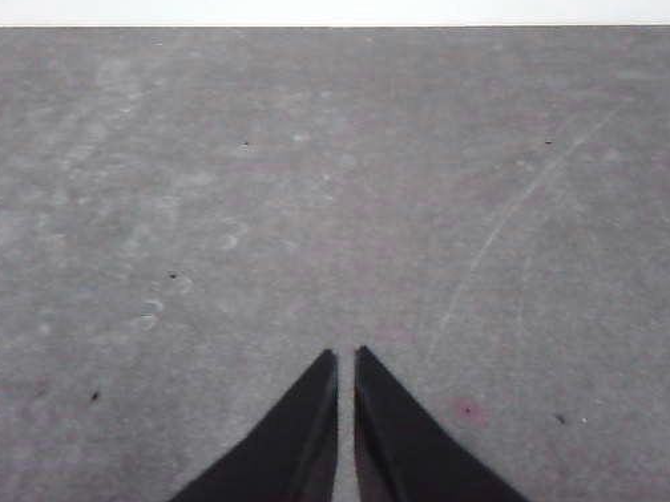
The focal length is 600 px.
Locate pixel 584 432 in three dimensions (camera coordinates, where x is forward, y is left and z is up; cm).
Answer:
(24.7, -10.1, -7.4)

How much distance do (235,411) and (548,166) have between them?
0.283 meters

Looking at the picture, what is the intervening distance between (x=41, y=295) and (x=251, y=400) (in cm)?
13.6

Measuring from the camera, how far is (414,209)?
0.380 m

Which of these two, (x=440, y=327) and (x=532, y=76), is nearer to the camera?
(x=440, y=327)

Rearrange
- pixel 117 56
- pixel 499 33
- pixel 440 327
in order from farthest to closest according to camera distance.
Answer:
pixel 499 33
pixel 117 56
pixel 440 327

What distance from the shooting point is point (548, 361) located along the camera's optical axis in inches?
10.90

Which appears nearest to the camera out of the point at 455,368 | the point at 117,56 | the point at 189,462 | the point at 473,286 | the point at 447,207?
the point at 189,462

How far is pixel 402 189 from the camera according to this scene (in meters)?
0.400

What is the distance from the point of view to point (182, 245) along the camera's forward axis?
0.354 m

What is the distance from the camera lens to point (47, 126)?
1.586ft

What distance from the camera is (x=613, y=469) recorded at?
0.233 m

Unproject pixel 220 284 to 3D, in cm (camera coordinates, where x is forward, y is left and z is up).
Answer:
(32.4, 6.2, -1.8)

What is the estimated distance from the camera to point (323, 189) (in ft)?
1.318

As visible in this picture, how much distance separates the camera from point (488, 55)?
60.5cm

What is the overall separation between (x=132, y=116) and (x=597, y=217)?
14.46 inches

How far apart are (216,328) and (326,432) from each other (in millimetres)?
207

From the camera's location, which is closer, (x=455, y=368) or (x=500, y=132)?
(x=455, y=368)

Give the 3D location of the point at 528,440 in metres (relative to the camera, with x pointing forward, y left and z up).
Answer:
(0.244, -0.078, -0.076)

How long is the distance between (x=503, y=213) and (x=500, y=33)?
366 millimetres

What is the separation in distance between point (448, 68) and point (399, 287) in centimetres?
33.6

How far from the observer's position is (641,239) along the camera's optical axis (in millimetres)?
351

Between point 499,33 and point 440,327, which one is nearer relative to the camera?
point 440,327
